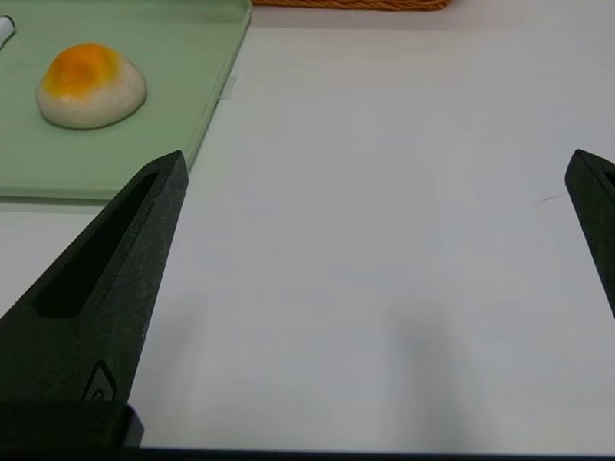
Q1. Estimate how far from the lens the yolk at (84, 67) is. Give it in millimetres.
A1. 297

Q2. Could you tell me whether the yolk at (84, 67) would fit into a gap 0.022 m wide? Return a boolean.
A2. false

